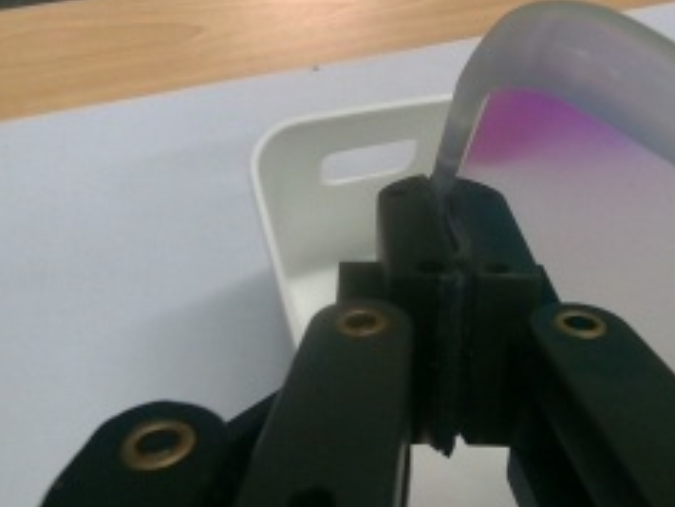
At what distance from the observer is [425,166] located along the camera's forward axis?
258mm

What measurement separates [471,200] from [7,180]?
27.2 centimetres

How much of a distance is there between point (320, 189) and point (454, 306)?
6.72 inches

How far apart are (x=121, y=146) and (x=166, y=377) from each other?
4.90 inches

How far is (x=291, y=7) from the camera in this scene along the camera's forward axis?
0.398m

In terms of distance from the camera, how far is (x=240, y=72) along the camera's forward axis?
1.231 ft

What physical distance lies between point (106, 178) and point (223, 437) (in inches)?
10.92

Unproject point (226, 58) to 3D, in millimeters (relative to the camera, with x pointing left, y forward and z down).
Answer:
(64, 380, -115)

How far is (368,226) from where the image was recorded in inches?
11.27

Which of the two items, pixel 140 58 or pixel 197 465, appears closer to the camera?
pixel 197 465

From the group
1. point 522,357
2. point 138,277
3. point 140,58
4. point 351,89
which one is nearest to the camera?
point 522,357

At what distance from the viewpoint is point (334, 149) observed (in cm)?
23.7

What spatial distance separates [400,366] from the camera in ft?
0.242

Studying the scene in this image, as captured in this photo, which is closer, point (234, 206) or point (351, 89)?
point (234, 206)

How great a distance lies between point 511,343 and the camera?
3.37 inches

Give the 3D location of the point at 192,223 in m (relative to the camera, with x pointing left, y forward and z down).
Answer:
(0.069, 0.308, -0.014)

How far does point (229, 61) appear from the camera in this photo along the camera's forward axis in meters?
0.378
